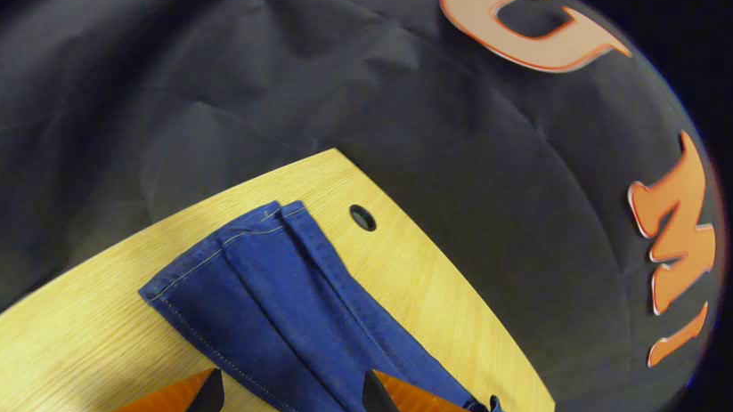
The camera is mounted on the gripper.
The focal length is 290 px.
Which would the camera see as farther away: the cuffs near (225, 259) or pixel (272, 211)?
pixel (272, 211)
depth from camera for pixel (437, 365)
37.7 centimetres
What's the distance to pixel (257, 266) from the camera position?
28.3 centimetres
